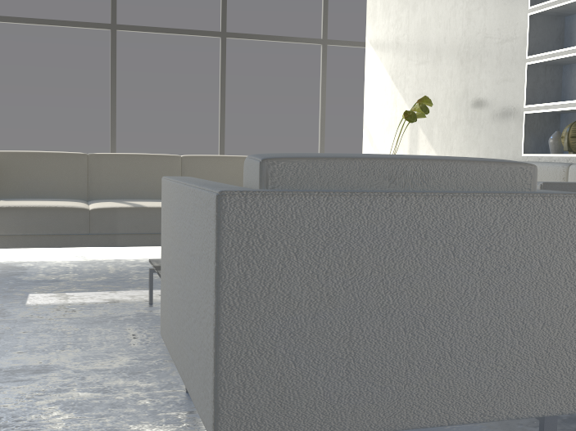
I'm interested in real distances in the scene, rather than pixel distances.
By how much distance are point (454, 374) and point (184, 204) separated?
647mm

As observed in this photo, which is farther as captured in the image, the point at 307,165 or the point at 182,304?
the point at 182,304

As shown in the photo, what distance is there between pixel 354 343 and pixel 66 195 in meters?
3.44

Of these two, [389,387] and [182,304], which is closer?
[389,387]

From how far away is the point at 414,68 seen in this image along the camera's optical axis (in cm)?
498

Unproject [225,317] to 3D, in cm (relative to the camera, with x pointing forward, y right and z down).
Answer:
(121, -10, 17)

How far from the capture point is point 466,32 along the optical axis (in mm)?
4320

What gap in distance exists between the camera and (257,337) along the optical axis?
123cm

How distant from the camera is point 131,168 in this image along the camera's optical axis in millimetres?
4470

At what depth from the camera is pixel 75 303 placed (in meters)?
3.15

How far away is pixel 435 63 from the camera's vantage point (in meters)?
4.70

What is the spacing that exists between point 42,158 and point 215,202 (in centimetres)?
340

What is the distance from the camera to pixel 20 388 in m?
2.01

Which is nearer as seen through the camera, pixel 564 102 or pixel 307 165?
pixel 307 165

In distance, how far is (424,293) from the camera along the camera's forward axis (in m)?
1.32

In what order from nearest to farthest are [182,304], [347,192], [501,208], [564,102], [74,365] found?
[347,192] → [501,208] → [182,304] → [74,365] → [564,102]

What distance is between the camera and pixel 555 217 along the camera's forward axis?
138 centimetres

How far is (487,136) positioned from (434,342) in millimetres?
2988

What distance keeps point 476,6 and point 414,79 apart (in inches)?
33.8

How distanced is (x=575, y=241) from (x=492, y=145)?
2763 mm

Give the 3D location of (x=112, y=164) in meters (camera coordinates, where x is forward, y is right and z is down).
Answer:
(4.44, -1.07, -0.31)

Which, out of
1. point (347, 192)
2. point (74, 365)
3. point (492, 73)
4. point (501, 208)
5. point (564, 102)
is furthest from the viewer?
point (492, 73)

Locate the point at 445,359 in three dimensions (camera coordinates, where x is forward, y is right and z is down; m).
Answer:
(1.34, 0.29, 0.27)
